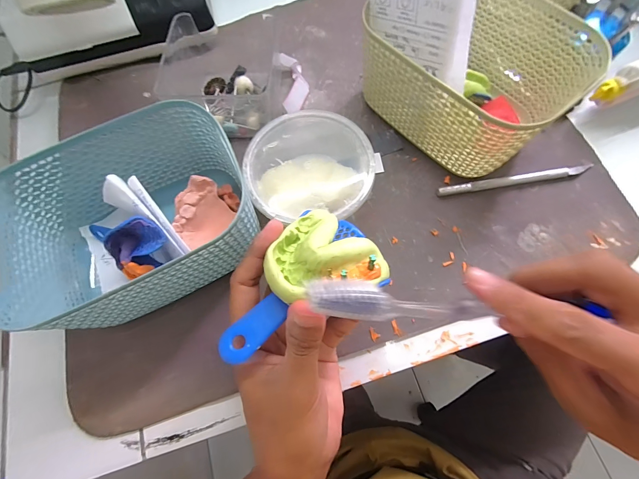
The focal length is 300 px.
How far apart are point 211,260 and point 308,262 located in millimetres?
74

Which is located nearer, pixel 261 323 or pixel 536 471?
pixel 261 323

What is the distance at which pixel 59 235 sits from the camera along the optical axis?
0.818 ft

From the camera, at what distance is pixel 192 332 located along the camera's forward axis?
24.6 centimetres

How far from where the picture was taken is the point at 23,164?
0.207m

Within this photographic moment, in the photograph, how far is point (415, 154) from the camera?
28.7 cm

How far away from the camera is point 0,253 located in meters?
0.203

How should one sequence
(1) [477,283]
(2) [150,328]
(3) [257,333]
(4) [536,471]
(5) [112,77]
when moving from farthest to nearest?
(4) [536,471] > (5) [112,77] > (2) [150,328] > (3) [257,333] > (1) [477,283]

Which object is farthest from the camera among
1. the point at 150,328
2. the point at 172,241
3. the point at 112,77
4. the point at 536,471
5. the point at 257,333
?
the point at 536,471

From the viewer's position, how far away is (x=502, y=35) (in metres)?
0.267

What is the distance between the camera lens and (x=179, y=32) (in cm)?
28.1

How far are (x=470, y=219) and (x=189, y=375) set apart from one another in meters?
0.263

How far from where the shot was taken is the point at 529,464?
0.433m

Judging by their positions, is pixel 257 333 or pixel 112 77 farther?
pixel 112 77

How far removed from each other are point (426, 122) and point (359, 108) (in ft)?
0.284

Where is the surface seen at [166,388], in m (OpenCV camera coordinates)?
(-0.117, 0.114, 0.233)

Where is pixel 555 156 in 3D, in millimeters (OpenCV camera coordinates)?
(218, -77, 281)

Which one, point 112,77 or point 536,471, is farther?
point 536,471

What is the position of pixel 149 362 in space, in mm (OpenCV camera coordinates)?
(-134, 97, 239)

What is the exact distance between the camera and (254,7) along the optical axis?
0.368 meters

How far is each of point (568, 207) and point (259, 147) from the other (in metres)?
0.271

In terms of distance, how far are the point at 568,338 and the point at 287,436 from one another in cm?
14.4

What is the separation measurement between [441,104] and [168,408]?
0.997 feet
